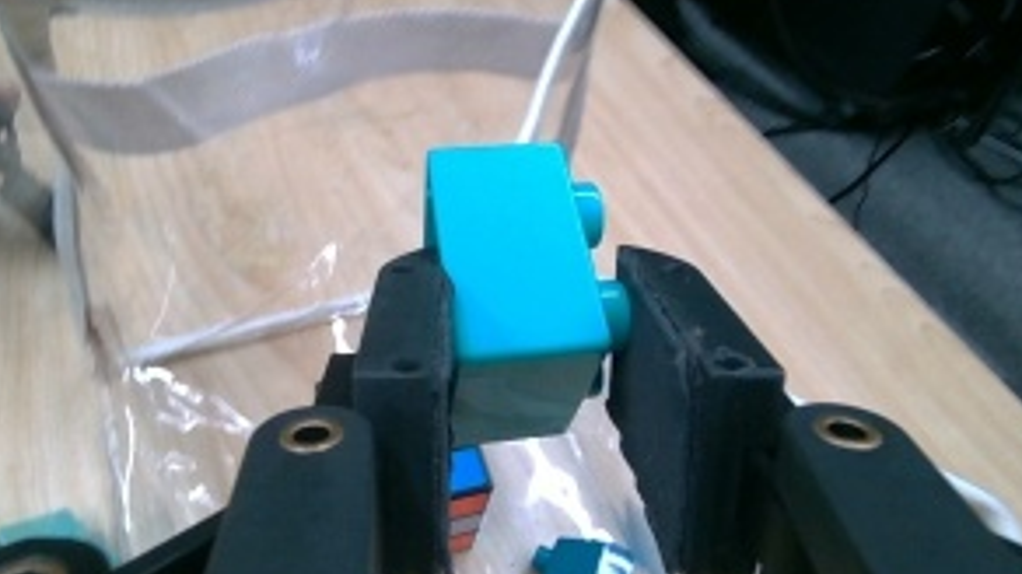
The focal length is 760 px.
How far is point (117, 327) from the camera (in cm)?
35.3
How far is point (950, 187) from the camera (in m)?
1.565
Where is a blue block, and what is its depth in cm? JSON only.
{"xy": [512, 232], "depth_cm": 8.9}
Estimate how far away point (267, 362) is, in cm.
35.1
